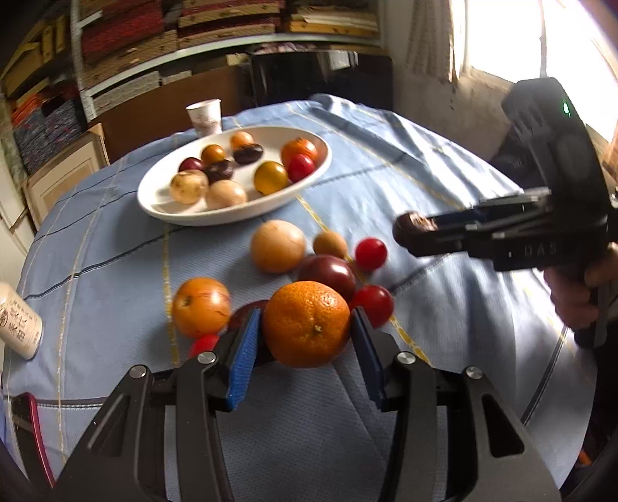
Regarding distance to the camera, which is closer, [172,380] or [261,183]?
[172,380]

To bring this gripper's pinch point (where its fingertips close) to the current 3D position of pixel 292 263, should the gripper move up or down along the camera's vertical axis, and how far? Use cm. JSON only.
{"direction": "up", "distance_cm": 2.8}

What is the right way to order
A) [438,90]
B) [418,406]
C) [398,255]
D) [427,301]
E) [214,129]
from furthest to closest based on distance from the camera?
[438,90] > [214,129] > [398,255] > [427,301] > [418,406]

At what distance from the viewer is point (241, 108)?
1.100 meters

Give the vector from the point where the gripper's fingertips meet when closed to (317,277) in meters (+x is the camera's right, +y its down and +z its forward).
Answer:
(0.008, -0.020, 0.021)

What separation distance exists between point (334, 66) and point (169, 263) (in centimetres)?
144.3

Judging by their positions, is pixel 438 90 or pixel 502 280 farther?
pixel 438 90

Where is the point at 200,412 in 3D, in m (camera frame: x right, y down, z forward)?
(-0.029, 0.043, 0.050)

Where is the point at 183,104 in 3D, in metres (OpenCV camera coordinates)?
(-0.639, -0.786, 0.937)

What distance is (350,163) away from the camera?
32.5cm

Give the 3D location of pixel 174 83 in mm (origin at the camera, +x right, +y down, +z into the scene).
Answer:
(-674, -881, 847)

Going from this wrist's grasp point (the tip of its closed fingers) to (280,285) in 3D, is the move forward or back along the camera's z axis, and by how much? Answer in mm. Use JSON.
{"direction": "forward", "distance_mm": 55}

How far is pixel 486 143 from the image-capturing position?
3.269 feet

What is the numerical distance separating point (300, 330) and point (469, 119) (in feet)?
5.263

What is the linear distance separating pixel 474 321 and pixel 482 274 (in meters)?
0.055

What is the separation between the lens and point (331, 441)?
104 millimetres

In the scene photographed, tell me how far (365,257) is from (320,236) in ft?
0.130

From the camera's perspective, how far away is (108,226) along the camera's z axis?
255mm

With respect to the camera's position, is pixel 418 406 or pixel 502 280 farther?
pixel 502 280

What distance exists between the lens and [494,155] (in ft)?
3.211

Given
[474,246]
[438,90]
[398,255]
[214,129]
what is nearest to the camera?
[474,246]

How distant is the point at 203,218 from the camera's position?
19.6 cm

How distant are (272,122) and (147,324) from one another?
0.493 m

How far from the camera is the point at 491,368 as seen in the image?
0.385 ft

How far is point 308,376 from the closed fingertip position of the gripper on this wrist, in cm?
4.2

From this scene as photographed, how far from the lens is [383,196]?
0.267 meters

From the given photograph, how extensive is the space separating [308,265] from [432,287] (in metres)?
0.107
